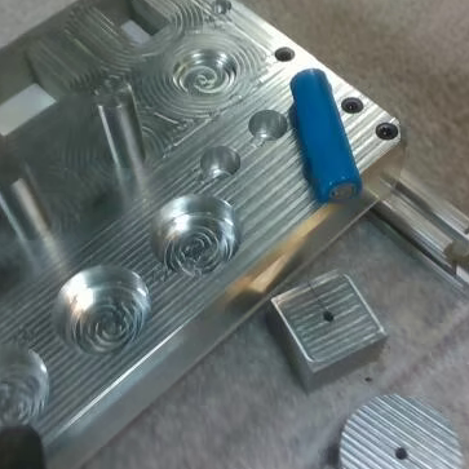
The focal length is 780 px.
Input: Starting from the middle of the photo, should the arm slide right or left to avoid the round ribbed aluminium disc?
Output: left
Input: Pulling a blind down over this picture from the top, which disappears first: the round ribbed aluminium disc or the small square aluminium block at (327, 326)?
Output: the small square aluminium block
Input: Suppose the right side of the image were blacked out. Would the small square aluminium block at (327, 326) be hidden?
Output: yes
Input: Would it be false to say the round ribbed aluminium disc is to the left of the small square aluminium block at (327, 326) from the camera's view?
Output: yes
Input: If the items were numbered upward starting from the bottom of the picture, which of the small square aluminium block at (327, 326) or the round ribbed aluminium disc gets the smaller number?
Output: the round ribbed aluminium disc
